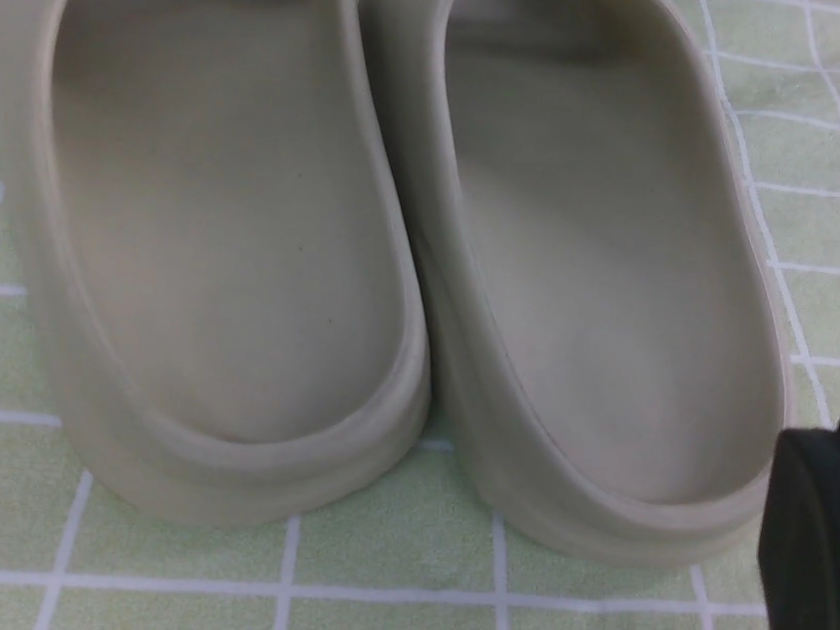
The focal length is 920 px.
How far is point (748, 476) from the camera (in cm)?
21.2
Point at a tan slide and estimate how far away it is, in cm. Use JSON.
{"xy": [210, 238], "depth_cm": 24.8}
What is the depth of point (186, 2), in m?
0.300
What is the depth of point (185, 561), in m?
0.203
